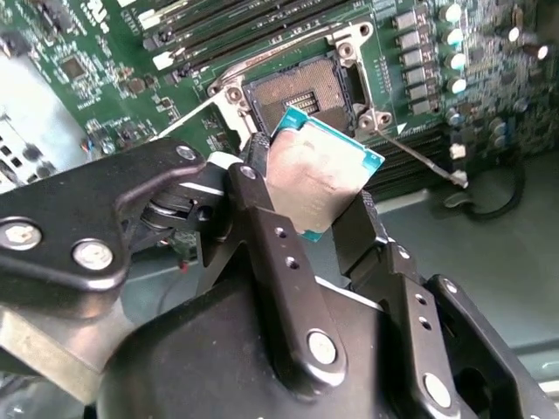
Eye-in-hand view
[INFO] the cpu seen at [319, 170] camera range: 14.2cm.
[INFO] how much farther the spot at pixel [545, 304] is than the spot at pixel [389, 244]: 4.3cm.
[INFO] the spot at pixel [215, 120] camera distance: 22.5cm.
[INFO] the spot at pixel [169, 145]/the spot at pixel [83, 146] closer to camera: The spot at pixel [169, 145].
